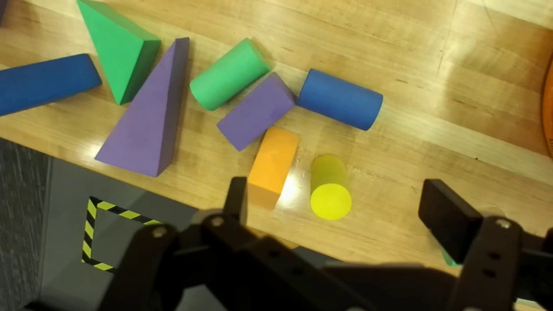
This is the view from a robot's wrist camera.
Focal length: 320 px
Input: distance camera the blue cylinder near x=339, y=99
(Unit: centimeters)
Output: approx. 29 cm
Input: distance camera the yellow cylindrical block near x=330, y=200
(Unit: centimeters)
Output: approx. 28 cm
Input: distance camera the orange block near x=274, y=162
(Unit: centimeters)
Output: approx. 32 cm
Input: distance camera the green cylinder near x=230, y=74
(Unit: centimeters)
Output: approx. 30 cm
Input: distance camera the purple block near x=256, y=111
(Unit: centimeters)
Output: approx. 31 cm
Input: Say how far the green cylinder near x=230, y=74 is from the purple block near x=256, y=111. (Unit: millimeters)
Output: approx. 43 mm
